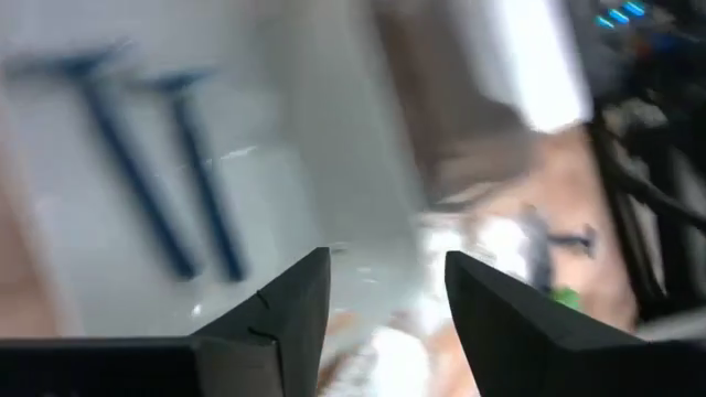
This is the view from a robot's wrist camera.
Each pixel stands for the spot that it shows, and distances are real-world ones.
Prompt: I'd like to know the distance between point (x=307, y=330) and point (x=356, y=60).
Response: 10.2 inches

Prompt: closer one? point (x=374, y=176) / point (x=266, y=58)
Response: Point (x=266, y=58)

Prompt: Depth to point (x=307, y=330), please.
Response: 3.0 inches

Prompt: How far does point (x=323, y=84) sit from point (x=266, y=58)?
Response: 1.8 inches

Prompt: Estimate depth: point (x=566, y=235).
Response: 20.0 inches

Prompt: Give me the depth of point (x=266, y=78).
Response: 9.1 inches

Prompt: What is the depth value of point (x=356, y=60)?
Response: 11.5 inches

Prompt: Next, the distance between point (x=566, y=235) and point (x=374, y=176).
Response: 14.6 inches

